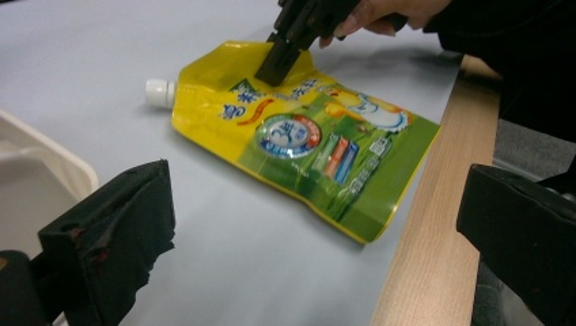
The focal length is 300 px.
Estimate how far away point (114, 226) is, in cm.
6.1
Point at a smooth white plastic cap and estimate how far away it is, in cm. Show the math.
Pixel: (160, 94)
Opposite edges: (146, 94), (174, 94)
Size in pixels = 174 − 146 = 28 px
Actual size ≈ 2.1 cm
Depth = focal length × actual size ÷ size in pixels = 300 × 2.1 ÷ 28 = 22.5 cm
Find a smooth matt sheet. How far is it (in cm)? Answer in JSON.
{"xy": [258, 258], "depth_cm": 15.5}
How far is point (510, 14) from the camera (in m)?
0.258
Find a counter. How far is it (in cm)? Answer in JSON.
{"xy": [435, 224], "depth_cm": 20.4}
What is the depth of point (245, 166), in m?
0.190
